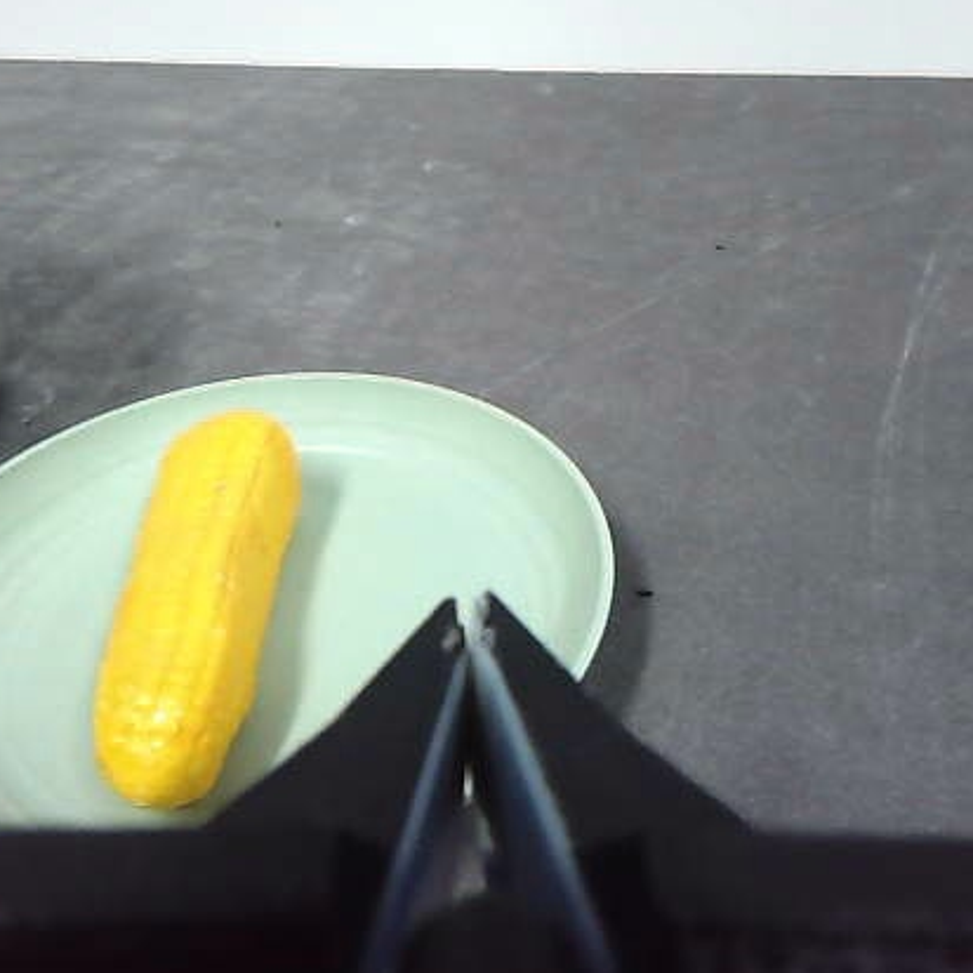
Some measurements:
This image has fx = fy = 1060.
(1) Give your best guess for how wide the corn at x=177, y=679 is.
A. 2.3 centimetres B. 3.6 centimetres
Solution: B.
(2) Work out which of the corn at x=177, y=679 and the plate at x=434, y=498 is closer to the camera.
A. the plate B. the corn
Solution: B.
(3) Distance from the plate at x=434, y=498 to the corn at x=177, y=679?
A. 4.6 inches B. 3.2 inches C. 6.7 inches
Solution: A.
